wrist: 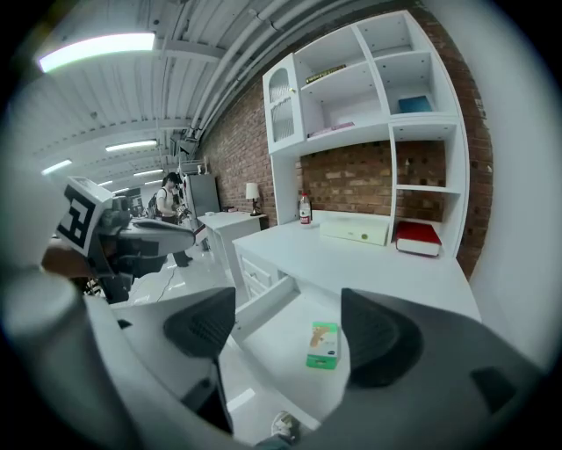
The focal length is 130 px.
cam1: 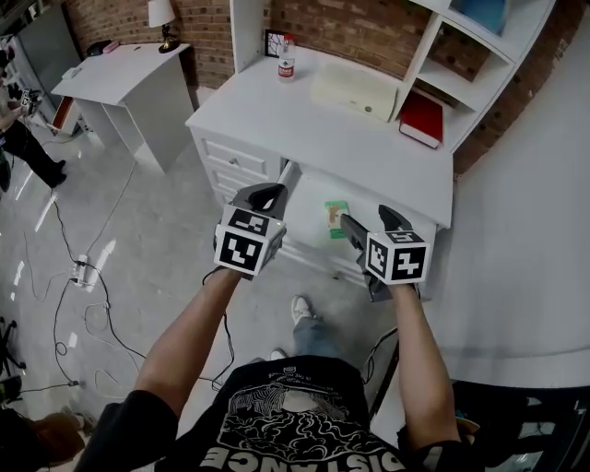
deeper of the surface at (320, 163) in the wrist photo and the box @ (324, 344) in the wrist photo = surface at (320, 163) in the wrist photo
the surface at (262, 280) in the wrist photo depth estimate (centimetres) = 59.4
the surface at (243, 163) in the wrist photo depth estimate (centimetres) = 170.1
